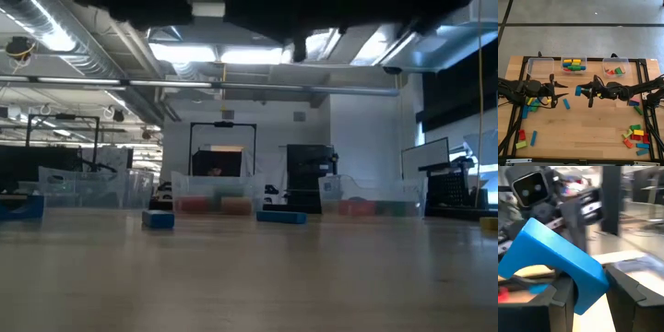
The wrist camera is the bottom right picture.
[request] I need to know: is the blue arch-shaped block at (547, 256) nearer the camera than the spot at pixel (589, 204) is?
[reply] Yes
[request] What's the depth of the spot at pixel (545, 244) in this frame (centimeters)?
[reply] ~8.1 cm
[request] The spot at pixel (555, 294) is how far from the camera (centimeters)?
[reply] ~6.4 cm
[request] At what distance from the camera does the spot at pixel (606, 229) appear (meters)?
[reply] ~3.604 m
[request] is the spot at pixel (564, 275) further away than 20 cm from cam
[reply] No
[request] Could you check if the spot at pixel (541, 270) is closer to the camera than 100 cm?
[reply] Yes
